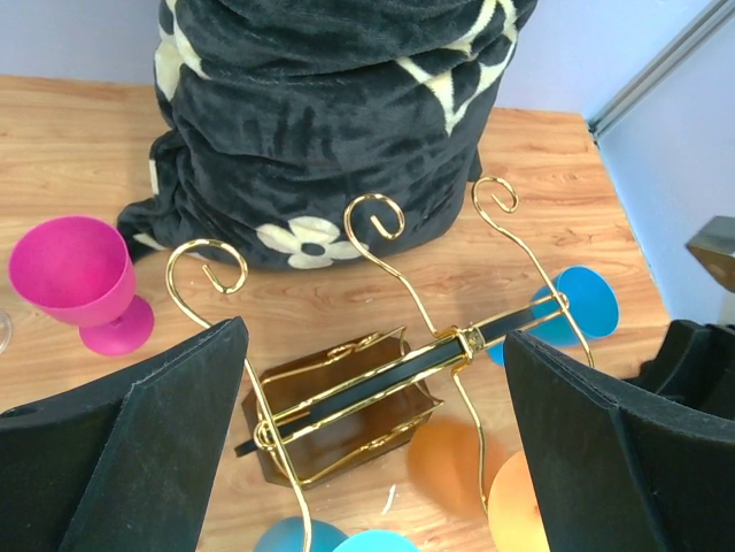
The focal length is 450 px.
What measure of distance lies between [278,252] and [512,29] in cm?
30.6

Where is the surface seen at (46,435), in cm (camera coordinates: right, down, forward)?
(-4.5, 2.1, 6.1)

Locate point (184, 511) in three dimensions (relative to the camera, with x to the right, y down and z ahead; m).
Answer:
(-0.045, 0.055, 0.106)

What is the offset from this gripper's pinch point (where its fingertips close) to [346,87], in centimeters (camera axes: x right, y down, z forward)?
(-2.0, -16.1, 18.3)

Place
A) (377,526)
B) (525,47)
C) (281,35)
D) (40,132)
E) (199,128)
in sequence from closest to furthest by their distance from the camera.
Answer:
(281,35)
(199,128)
(377,526)
(40,132)
(525,47)

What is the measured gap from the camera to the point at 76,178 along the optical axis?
0.55 meters

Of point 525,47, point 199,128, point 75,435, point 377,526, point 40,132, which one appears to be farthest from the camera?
point 525,47

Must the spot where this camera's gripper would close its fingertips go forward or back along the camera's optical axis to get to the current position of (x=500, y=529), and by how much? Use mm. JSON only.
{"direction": "forward", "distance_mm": 113}

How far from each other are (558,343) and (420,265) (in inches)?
8.54

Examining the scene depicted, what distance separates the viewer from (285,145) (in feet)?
1.23

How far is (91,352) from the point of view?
18.92 inches

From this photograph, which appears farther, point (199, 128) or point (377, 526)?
point (377, 526)

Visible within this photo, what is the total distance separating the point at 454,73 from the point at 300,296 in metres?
0.33

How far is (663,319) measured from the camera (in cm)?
74.1

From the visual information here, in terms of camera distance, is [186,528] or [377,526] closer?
[186,528]

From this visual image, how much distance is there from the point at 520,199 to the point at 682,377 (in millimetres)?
552

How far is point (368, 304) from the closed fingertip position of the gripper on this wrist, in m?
0.45

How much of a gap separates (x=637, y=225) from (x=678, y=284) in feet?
0.44

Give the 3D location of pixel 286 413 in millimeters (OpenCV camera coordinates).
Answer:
(-51, 77, 258)

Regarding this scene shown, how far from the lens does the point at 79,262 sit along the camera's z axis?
407mm

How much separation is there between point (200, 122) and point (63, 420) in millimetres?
381

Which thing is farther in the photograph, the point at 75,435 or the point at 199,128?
the point at 199,128

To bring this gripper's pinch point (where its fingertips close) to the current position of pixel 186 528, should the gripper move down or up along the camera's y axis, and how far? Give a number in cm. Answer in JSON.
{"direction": "down", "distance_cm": 4.2}

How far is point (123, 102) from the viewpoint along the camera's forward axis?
1.993 ft

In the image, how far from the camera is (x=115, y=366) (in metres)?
0.48

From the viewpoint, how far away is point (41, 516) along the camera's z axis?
0.210 ft

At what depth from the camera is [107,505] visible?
7.6 centimetres
